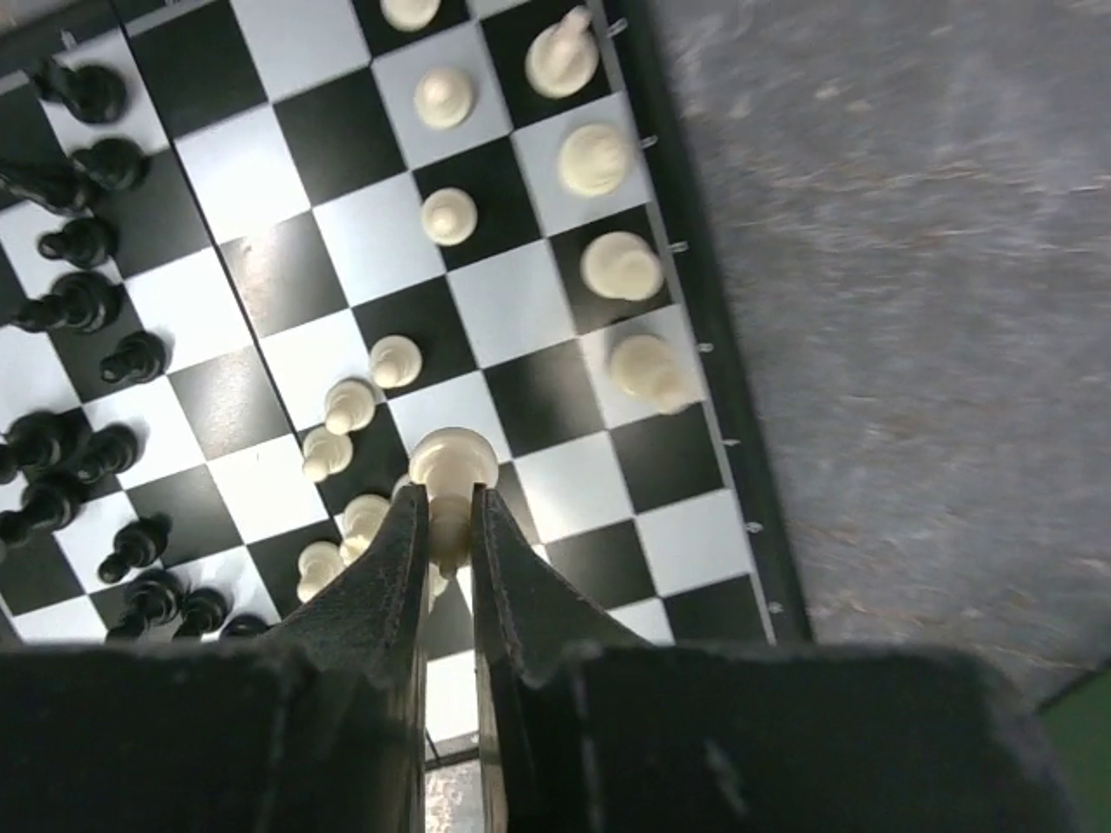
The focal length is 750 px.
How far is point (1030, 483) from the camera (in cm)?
25.4
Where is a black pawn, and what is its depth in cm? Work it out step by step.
Location: (84, 243)
Endpoints: (39, 242), (115, 242)
Apparent size = 115 - 39 = 76 px
True size: about 2.3 cm
Depth = focal length * true size / apparent size = 750 * 2.3 / 76 = 22.7 cm
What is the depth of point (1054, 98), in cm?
22.1
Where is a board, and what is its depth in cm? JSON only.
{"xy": [278, 264], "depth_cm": 22.9}
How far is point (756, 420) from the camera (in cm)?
23.7
